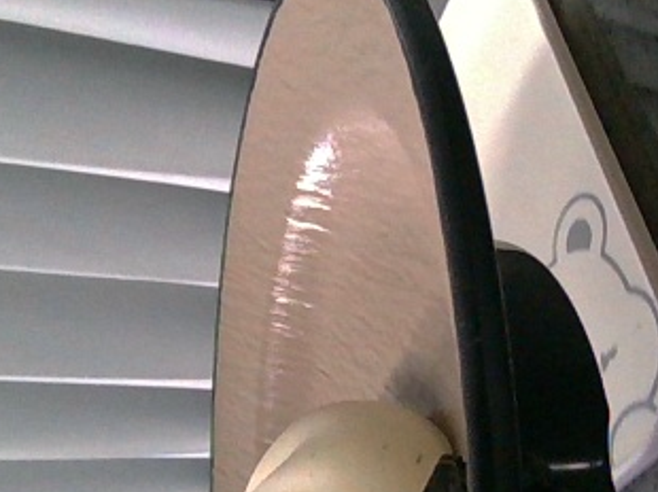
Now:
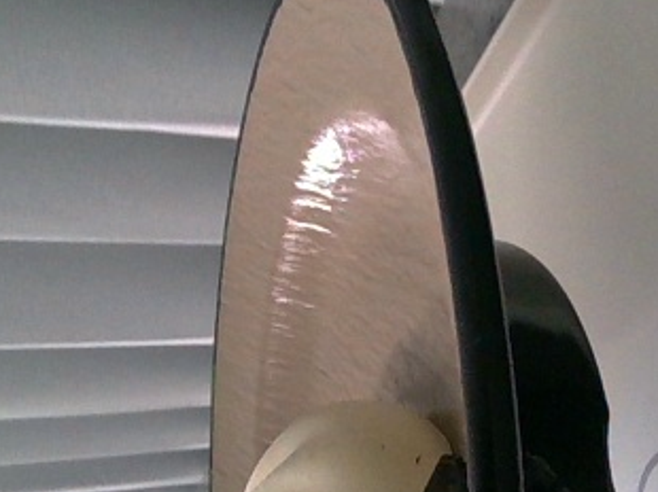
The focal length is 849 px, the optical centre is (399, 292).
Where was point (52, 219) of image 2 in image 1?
[90, 254]
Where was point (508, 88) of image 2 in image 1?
hidden
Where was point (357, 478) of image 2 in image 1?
moved
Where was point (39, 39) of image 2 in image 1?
[101, 106]
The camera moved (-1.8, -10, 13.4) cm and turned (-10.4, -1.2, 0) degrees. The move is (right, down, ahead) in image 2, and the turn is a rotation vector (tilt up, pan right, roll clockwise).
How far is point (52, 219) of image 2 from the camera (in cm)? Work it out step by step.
Match in image 1: (90, 254)
Lens distortion: small
With the camera's turn undone = (90, 254) rotated by (10.4, 1.2, 0) degrees = (103, 97)
Parallax in y = 97 − 219 = -122 px
Pixels from centre = 97 − 292 = -195 px
Depth = (focal length × move down − pixels from centre × move ahead) / parallax = (849 × (-10) − (-195) × 13.4) / (-122) = (-8490 − (-2613)) / (-122) = -5877 / (-122) = 48.2 cm
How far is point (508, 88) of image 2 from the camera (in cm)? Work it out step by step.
Match in image 1: hidden, so can't triangulate
Depth ≈ 30.0 cm
